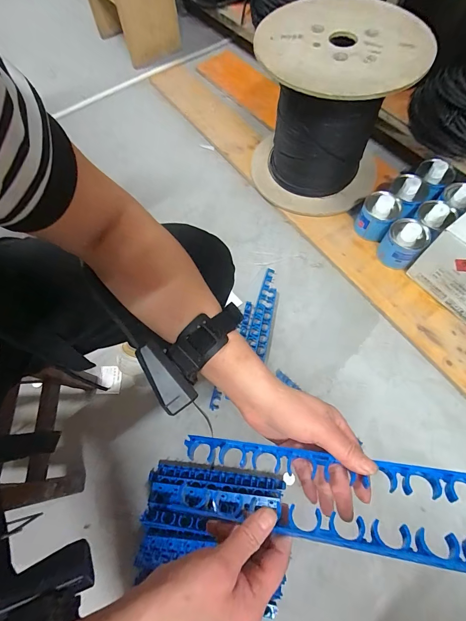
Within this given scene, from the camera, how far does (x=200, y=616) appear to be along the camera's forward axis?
191 millimetres

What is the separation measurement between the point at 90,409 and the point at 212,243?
21.69 inches

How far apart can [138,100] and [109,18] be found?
1.789 ft

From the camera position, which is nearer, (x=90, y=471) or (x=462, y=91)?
(x=90, y=471)

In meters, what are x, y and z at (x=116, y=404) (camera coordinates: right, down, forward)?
(-0.277, 0.224, 0.718)

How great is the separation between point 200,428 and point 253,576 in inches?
19.36

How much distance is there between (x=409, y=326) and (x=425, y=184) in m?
0.419

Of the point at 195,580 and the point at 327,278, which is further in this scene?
the point at 327,278

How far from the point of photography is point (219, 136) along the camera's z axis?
108.9cm

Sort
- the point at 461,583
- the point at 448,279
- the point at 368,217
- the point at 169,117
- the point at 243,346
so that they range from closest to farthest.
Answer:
1. the point at 243,346
2. the point at 461,583
3. the point at 448,279
4. the point at 368,217
5. the point at 169,117

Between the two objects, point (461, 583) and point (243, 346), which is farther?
point (461, 583)

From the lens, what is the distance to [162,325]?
0.942 ft

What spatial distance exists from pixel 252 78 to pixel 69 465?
1434mm

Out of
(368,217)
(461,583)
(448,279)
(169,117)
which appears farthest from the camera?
(169,117)

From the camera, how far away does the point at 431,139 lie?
906 millimetres

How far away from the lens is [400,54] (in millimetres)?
691

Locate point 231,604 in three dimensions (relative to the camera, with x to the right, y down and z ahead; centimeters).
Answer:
(-0.1, 19.8, 19.7)

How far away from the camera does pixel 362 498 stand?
0.259 m

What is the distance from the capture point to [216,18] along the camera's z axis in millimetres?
1321

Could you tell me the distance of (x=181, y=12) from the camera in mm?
1467

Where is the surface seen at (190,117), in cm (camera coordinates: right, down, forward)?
(-15.5, -68.7, 114.5)

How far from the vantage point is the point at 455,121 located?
838 millimetres

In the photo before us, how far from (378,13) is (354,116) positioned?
10.42 inches
